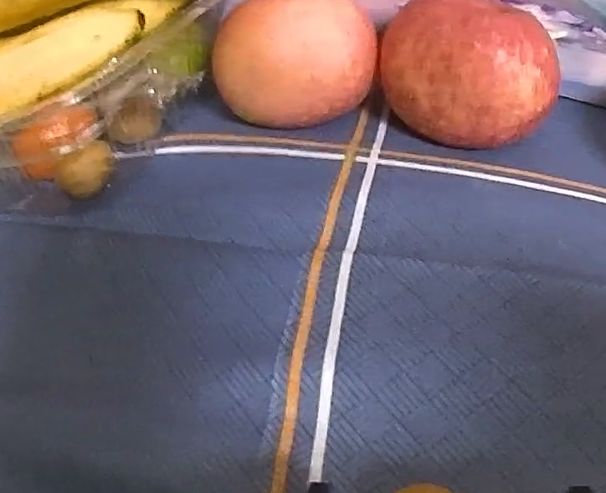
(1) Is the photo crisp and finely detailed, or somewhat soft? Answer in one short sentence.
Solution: The photo is somewhat soft, with fine detail smeared.
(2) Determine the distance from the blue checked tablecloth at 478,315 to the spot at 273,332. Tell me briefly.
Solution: ~7 cm
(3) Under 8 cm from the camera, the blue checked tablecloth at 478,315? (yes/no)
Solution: No.
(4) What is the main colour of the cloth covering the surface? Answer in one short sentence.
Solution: The cloth is mainly dark blue.
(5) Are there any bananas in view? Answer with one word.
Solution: Yes
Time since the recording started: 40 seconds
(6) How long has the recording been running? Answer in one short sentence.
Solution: The recording has been running for 40 seconds.
